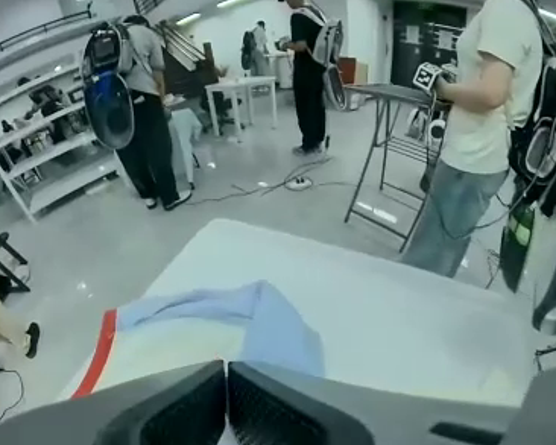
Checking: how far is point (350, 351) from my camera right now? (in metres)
about 0.25 m

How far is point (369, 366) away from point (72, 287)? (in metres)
about 1.78 m

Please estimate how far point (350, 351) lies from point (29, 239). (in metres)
about 2.84 m

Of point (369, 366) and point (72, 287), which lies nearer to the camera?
point (369, 366)

